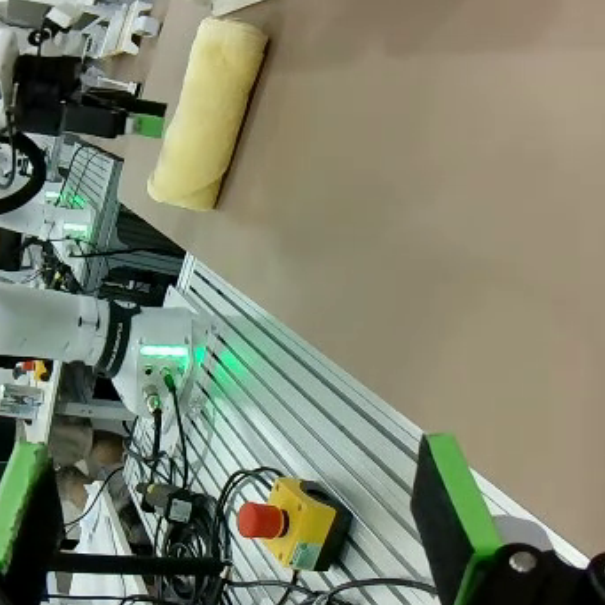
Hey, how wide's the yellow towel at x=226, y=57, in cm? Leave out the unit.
7.0
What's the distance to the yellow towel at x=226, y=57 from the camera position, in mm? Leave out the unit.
644
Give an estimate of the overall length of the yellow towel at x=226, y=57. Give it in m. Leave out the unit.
0.208
